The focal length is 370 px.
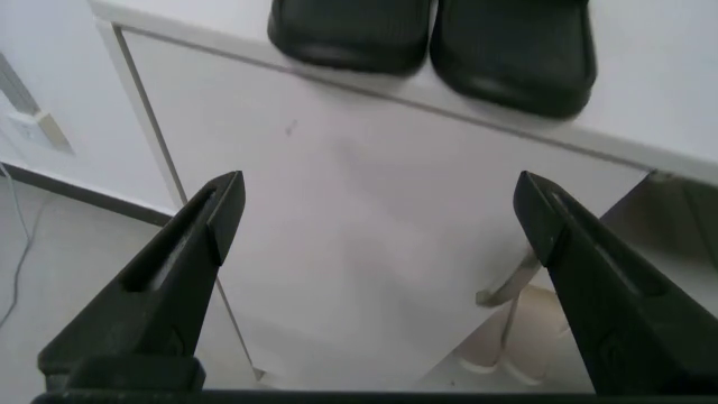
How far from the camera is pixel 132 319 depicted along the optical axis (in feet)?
0.218

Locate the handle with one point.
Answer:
(511, 279)

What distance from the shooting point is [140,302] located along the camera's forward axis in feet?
0.231

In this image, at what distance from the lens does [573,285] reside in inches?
3.67

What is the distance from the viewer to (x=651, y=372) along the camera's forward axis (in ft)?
0.221

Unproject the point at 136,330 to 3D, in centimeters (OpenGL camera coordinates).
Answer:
(-3.9, -2.3, -6.4)

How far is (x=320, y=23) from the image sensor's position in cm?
16.4

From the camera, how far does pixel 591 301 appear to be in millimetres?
85

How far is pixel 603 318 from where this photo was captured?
3.20 inches

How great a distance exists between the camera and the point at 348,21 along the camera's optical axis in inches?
6.54
